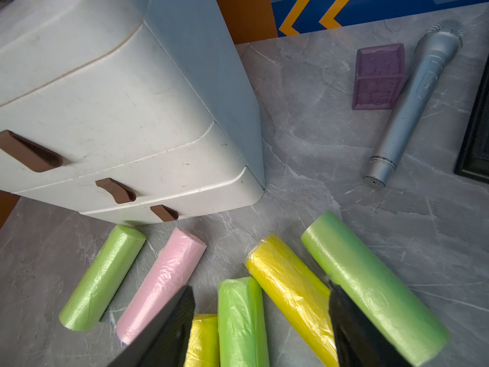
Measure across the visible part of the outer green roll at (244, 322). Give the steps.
True size ~ 4.9 cm
Edge pixels: (218, 324), (264, 321)
Size in pixels = sqrt((264 - 218)**2 + (324 - 321)**2) = 46 px
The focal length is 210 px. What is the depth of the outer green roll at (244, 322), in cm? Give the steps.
Distance = focal length * true size / size in pixels = 210 * 4.9 / 46 = 22.4 cm
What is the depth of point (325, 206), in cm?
26.9
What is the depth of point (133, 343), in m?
0.064
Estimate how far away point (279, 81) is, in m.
0.383
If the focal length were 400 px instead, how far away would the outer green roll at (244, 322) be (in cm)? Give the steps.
Distance = focal length * true size / size in pixels = 400 * 4.9 / 46 = 42.6 cm
